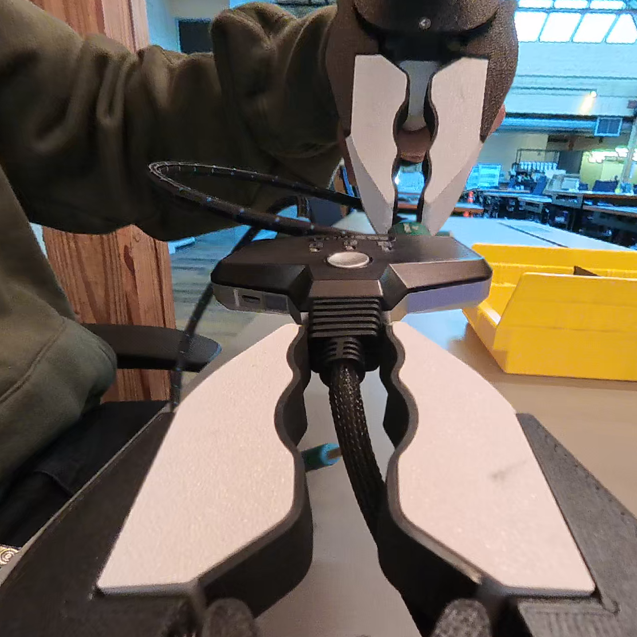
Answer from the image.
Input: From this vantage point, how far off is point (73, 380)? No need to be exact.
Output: Roughly 0.34 metres.
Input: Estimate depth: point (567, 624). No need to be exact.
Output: Roughly 0.05 metres.
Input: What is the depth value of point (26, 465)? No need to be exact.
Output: Roughly 0.30 metres.
